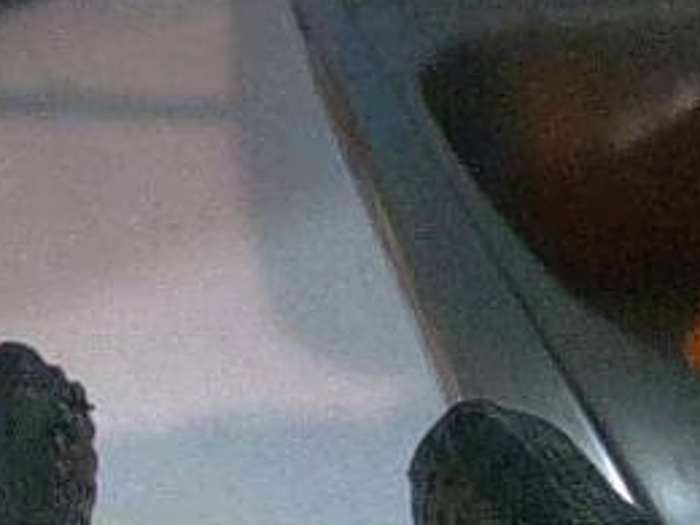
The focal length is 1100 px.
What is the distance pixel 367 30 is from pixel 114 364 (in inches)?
10.35

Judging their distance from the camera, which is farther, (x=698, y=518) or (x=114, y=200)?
(x=114, y=200)

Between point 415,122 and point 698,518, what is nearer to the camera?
point 698,518

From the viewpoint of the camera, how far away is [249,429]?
20.6cm

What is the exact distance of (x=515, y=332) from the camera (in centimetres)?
23.9

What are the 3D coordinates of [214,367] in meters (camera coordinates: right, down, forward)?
(-0.028, 0.022, 0.225)

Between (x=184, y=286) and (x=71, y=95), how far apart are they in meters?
0.152

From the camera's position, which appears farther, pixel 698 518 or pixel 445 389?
pixel 445 389

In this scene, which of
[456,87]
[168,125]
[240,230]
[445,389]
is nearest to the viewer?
[445,389]

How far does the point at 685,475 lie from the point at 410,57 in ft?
0.870

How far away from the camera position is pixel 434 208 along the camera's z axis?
0.297 metres

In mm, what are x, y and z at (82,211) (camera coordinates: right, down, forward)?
(-73, -14, 292)

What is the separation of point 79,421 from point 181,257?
0.178 meters

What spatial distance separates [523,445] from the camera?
9.1 centimetres

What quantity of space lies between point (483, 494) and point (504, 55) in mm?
406

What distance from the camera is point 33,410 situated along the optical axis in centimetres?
8.8

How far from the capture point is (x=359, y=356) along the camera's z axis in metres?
0.232

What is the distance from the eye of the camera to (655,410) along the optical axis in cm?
21.5

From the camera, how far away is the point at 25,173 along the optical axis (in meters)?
0.315

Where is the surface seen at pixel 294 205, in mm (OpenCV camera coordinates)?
(-16, -15, 302)

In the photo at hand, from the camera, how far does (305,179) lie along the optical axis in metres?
0.317

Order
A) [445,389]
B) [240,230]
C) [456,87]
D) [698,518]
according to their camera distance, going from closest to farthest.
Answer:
1. [698,518]
2. [445,389]
3. [240,230]
4. [456,87]

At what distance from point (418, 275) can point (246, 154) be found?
0.311ft
